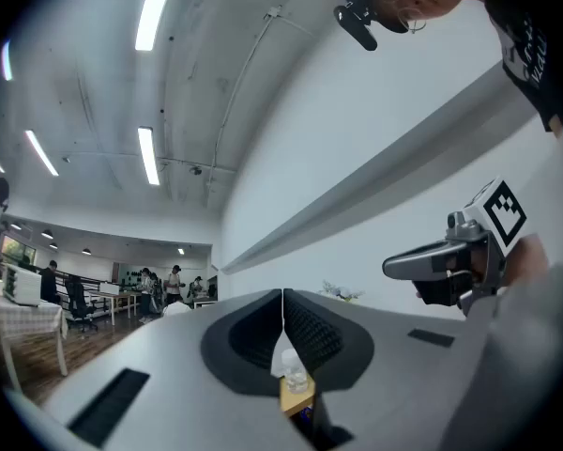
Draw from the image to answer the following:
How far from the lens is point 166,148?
179.6 cm

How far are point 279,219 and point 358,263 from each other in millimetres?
573

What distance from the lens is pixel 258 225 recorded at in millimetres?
1291

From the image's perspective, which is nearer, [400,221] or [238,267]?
[400,221]

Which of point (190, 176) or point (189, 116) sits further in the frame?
point (190, 176)

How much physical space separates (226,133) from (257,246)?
5.516ft

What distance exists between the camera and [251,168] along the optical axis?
1.729 meters

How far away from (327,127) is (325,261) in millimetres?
748

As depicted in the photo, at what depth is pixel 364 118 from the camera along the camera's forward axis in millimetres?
455

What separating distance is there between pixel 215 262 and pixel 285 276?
266.3 cm

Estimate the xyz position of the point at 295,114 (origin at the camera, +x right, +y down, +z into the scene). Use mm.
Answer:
(109, -865, 926)

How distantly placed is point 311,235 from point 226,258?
6.835 feet

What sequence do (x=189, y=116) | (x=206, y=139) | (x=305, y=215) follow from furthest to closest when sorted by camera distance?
(x=206, y=139), (x=189, y=116), (x=305, y=215)

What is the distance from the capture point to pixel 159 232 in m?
2.647

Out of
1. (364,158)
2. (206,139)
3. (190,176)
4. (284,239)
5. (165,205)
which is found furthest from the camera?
(165,205)

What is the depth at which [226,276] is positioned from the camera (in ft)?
10.047

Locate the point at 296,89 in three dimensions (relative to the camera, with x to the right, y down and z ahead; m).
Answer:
(0.138, -1.169, 0.928)

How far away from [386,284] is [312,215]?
21.08 inches

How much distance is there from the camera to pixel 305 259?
3.089 feet

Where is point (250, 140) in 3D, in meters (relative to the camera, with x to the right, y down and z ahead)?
(-0.482, -1.308, 1.947)

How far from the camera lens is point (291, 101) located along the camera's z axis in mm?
990

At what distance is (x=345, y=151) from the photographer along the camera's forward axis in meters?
0.542

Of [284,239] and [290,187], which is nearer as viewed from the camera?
[290,187]
